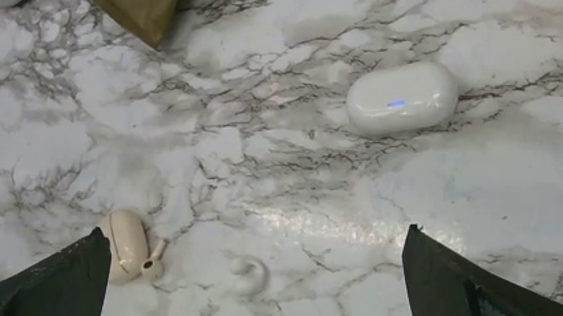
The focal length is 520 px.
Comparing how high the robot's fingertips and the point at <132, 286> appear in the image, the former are higher.
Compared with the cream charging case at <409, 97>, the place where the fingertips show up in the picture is lower.
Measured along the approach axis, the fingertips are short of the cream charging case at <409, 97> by 14.9 centimetres.
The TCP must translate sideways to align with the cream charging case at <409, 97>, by 8.5 centimetres to the right.
